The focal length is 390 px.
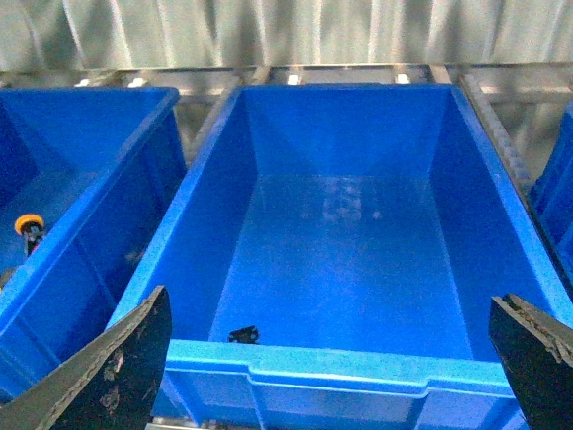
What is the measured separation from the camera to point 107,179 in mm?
454

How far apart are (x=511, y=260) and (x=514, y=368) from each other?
12.52 inches

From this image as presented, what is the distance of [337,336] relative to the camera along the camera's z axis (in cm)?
47.8

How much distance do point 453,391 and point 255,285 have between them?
33.8 cm

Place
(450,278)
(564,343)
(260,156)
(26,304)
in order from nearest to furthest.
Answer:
(564,343), (26,304), (450,278), (260,156)

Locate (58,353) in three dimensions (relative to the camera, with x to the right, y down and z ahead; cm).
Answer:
(-21.9, 13.3, 37.9)

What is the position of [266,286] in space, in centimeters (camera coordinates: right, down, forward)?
(-2.8, 9.9, 55.0)

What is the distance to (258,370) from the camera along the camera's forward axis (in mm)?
270

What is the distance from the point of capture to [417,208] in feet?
2.188

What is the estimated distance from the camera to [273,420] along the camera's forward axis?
357 millimetres

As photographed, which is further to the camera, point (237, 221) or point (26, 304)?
point (237, 221)

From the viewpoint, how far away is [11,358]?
332 mm

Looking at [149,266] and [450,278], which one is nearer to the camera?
[149,266]

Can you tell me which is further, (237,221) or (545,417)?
(237,221)

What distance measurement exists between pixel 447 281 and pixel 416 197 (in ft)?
0.658

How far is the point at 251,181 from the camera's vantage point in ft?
2.420

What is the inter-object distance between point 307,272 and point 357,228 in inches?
4.83

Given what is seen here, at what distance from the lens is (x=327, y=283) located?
1.801 feet

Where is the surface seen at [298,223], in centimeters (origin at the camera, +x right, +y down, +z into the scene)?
(2.1, 1.5, 65.0)

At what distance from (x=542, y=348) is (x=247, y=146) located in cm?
64.5

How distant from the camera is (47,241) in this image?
15.05 inches

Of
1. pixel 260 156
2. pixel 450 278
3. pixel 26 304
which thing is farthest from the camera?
pixel 260 156

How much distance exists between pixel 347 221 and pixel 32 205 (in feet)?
1.860
